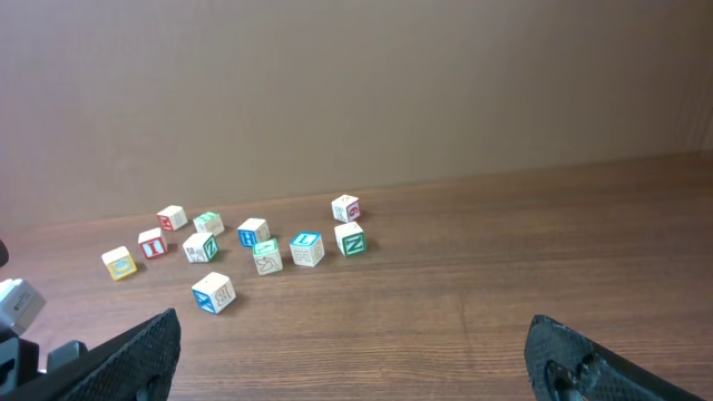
**will need to grip the green-lettered cube at [348, 232], how wide is it
In inches, please.**
1.4

**what is distance of the green-lettered cube at [348, 232] to the camera
In inches, please.**
17.8

**Distance between the pale wooden letter cube at [172, 216] and the green-lettered cube at [348, 232] please
In inches, please.**
12.6

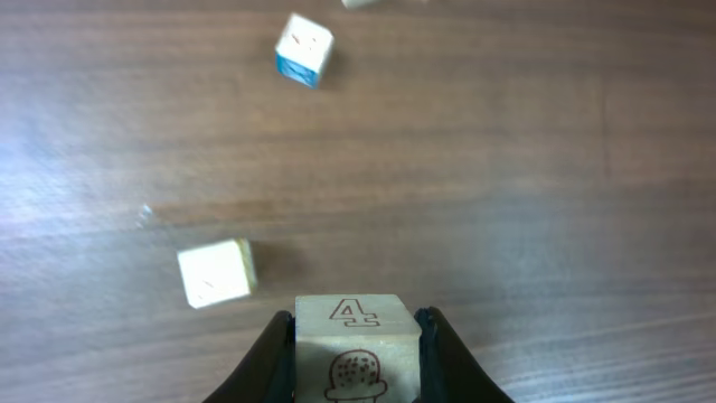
**will need to grip the blue-marked cube at [304, 45], how wide is it
In inches, please.**
1.3

**what is distance of the blue-marked cube at [304, 45] to the camera
In inches, please.**
9.6

**Distance between the blue-marked cube at [304, 45] and the pale wooden letter cube at [356, 329] please
In inches, please.**
8.4

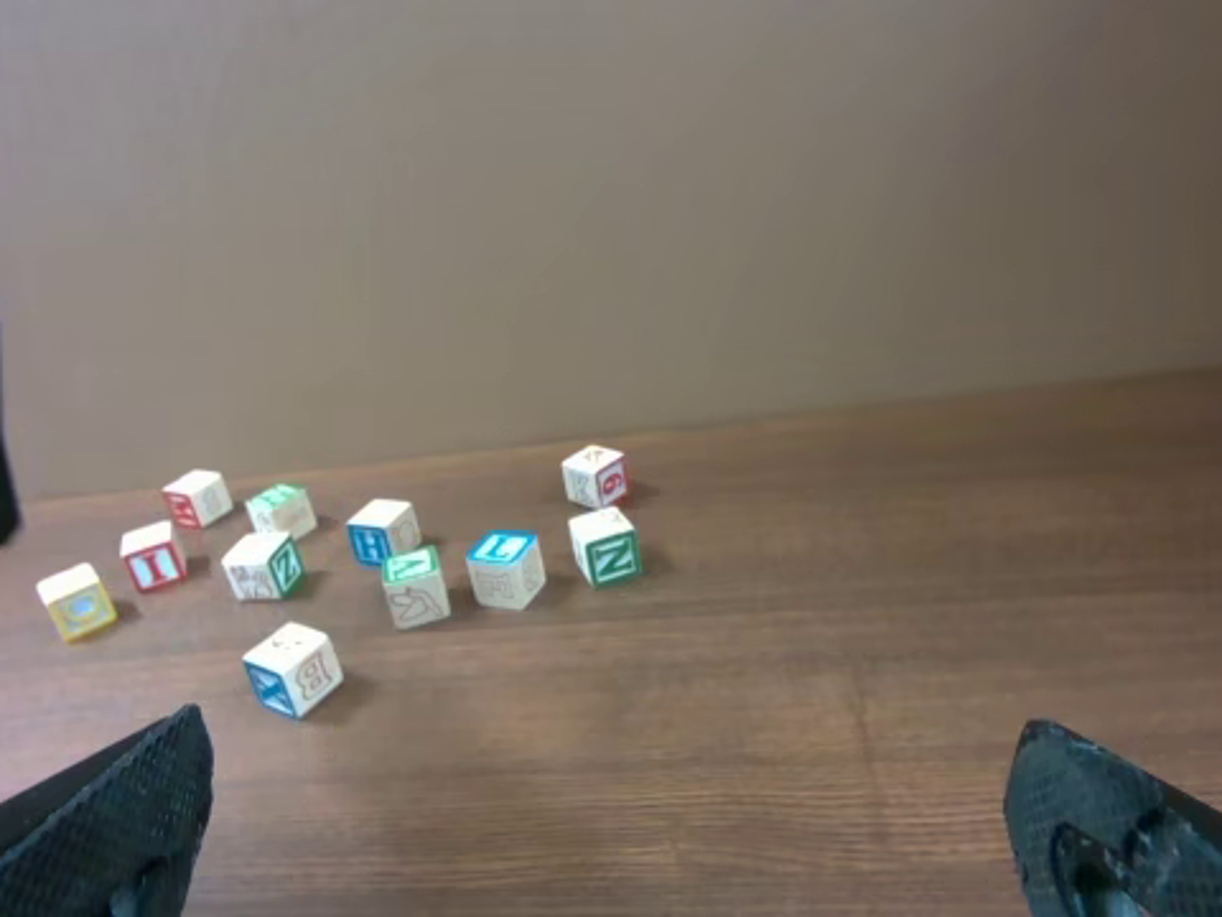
**will need to grip the pale wooden letter cube at [294, 666], how wide is it
In inches, please.**
1.7

**what is distance of the red-lettered cube at [151, 548] to the camera
In inches, please.**
20.4

**Distance between the red-lettered cube at [151, 548] and the pale wooden letter cube at [294, 666] please
In inches, please.**
7.8

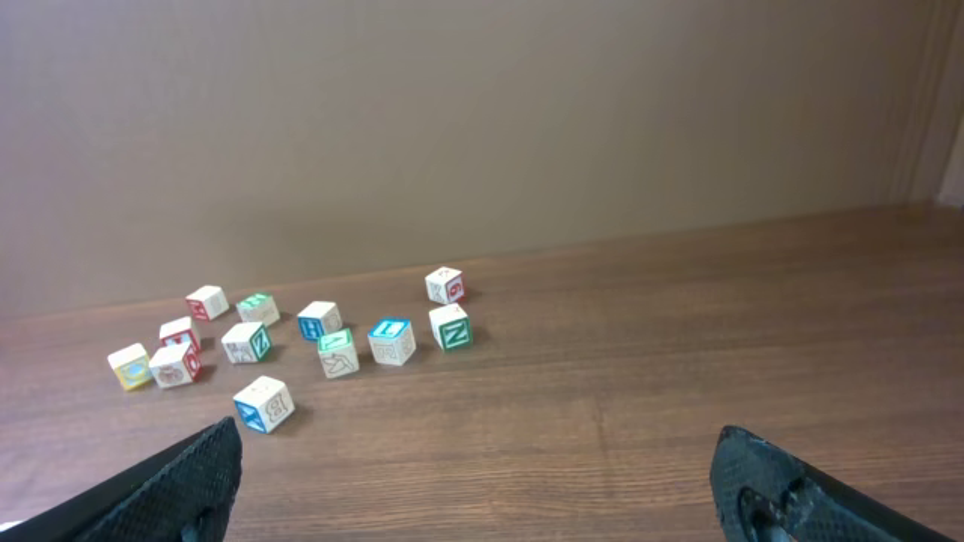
**what is distance of the green-lettered cube at [449, 318] to the camera
In inches, please.**
17.7

**Distance between the green-lettered cube at [449, 318] and the pale wooden letter cube at [128, 360] please
In inches, please.**
12.4

